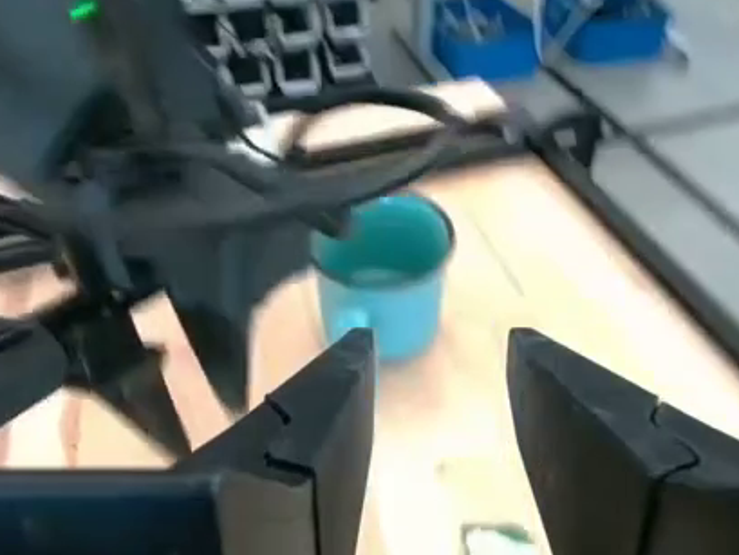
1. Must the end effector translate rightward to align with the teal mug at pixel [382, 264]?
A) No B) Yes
A) No
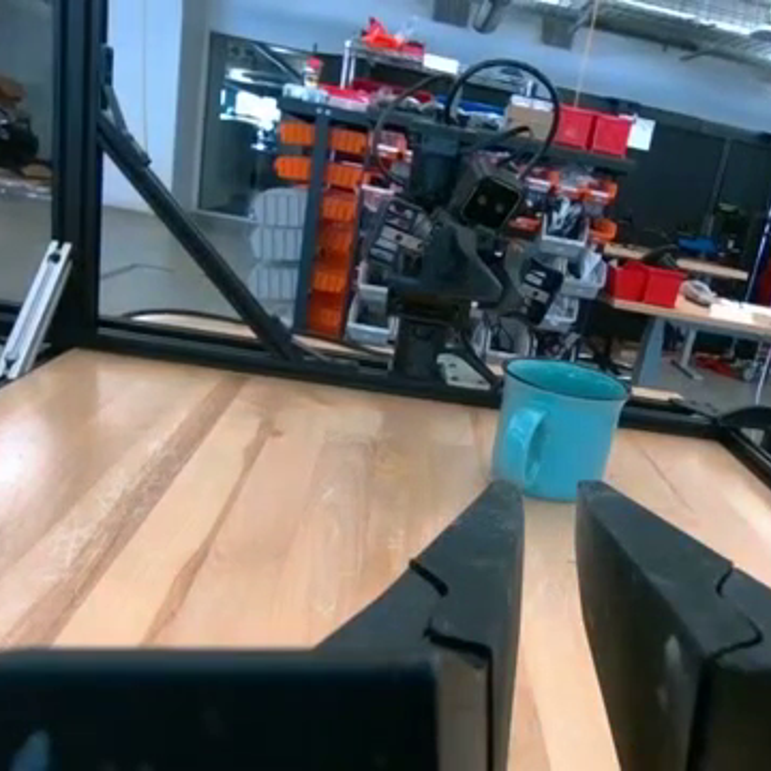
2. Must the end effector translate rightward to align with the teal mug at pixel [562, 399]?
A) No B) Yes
B) Yes
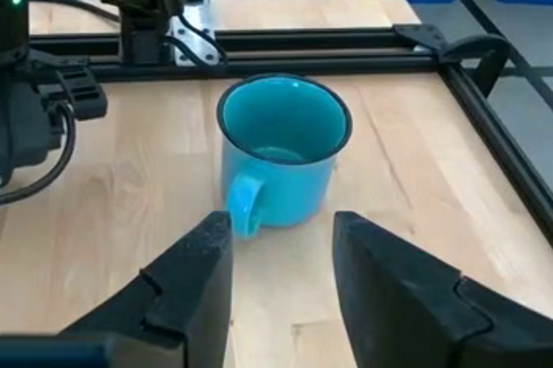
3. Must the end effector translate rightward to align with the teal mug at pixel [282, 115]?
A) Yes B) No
A) Yes
